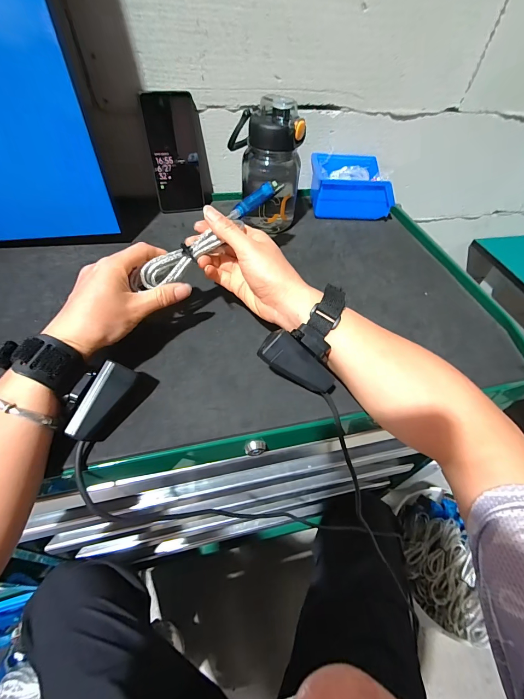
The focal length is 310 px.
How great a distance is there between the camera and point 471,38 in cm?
48.5

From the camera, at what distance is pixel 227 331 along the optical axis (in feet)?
1.209

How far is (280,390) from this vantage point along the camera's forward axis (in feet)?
1.019

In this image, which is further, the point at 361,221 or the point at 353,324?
the point at 361,221

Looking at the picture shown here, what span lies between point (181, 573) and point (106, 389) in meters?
0.923

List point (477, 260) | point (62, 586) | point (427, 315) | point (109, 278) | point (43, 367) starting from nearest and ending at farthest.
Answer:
1. point (43, 367)
2. point (109, 278)
3. point (427, 315)
4. point (62, 586)
5. point (477, 260)

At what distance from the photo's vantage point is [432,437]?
26.6 cm

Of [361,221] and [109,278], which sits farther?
[361,221]

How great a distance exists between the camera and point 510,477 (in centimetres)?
24.0

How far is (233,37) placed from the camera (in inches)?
16.44

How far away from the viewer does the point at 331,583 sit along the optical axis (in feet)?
1.677

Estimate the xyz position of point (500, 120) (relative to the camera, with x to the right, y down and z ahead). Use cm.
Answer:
(45.2, -43.4, 58.6)

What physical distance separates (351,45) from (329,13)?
0.175 feet

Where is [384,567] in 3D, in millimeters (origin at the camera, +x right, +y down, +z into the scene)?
(183, 324, 460)

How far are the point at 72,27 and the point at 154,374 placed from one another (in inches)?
17.65

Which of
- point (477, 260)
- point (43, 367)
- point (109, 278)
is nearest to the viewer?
point (43, 367)

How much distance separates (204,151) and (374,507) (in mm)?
730

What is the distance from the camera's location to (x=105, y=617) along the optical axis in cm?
44.9

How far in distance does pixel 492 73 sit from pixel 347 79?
25.7cm

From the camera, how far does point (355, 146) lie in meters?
0.560

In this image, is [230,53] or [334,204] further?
[334,204]

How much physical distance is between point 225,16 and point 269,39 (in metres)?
0.065

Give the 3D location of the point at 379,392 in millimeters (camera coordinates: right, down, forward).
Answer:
(105, 38, 276)
